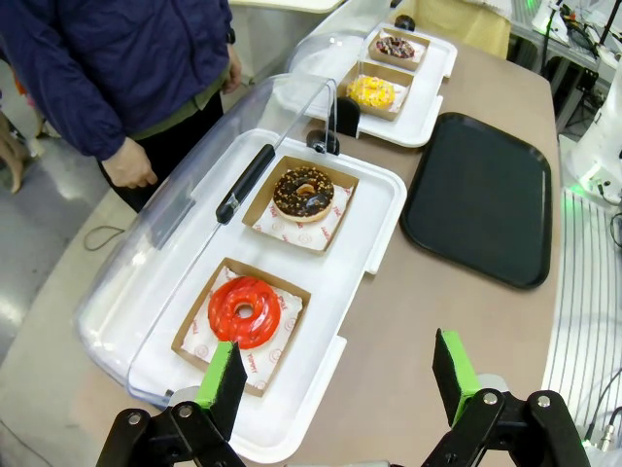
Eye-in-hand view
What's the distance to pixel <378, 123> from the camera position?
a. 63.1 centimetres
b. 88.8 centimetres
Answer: a. 63.1 centimetres
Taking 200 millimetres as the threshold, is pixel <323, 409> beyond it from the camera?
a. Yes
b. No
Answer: a. Yes
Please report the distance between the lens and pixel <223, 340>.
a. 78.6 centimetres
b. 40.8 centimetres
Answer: b. 40.8 centimetres
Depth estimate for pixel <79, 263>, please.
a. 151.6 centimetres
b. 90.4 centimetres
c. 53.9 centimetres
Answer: a. 151.6 centimetres
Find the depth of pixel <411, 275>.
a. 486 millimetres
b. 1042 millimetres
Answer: a. 486 millimetres
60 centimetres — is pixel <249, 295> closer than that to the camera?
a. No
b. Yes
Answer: b. Yes
